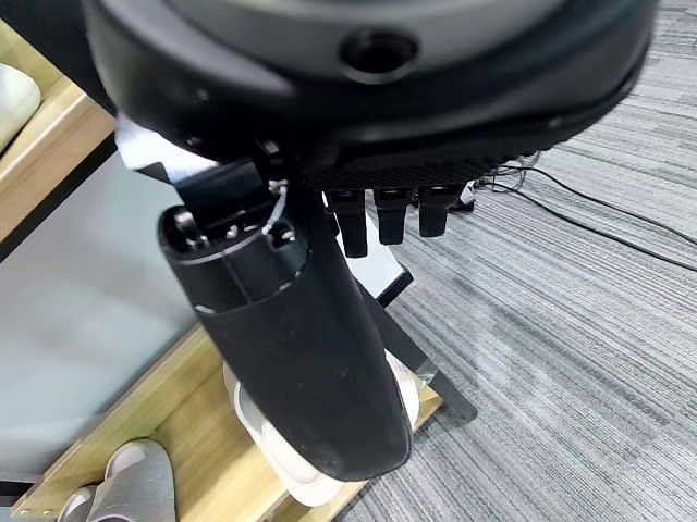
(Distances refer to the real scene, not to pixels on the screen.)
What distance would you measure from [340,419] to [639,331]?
2.255ft

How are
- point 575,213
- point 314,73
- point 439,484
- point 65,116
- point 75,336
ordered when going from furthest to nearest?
1. point 575,213
2. point 439,484
3. point 75,336
4. point 65,116
5. point 314,73

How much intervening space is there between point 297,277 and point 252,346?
16 millimetres

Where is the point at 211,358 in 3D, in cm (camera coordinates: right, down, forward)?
(-20.7, 13.6, 50.1)

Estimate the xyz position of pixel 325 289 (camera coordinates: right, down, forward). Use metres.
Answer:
(-0.004, 0.004, 0.062)

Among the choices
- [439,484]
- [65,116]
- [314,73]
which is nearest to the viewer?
[314,73]

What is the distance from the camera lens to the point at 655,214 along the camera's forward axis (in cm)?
62.7

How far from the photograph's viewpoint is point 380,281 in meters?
0.738

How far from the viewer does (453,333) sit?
681 millimetres

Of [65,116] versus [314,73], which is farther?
[65,116]

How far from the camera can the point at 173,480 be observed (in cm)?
44.1

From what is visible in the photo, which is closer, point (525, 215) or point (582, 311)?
point (582, 311)

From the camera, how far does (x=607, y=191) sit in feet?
2.265

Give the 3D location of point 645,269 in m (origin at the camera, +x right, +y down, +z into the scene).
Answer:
(0.535, 0.001, 0.591)

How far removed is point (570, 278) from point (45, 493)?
3.043 feet

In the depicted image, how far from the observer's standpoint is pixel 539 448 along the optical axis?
53.0cm

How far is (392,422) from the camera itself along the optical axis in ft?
0.268

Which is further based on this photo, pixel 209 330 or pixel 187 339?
pixel 187 339

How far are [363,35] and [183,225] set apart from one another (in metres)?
0.043

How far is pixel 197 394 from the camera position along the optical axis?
49.9 cm

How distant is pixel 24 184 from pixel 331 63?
154 millimetres

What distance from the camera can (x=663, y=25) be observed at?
32.01 inches
